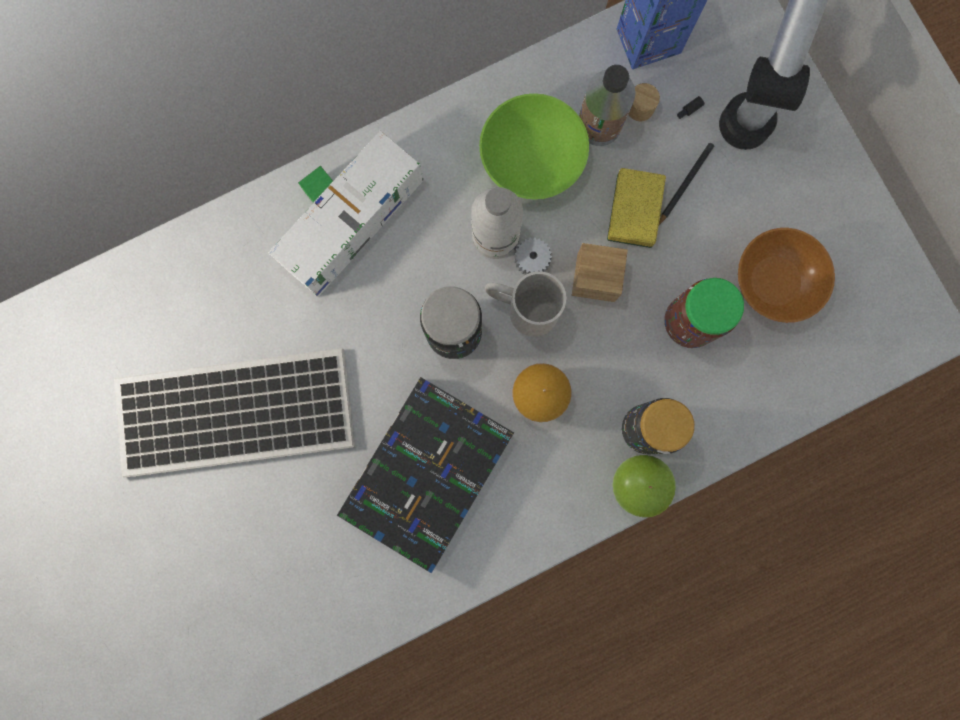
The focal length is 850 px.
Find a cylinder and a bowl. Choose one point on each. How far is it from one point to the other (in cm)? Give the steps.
Cylinder: at (644, 102), depth ≈ 113.0 cm
Bowl: at (534, 146), depth ≈ 115.5 cm
Difference in the image plane ≈ 15.3 cm
Depth difference = 115.5 − 113.0 = 2.5 cm
Distance = √(difference in the image plane² + depth difference²) = √(15.3² + 2.5²) = 15.5 cm
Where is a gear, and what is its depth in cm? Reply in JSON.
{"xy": [533, 250], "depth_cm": 111.9}
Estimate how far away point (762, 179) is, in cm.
115.4
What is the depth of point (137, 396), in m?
1.104
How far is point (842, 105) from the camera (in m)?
1.233
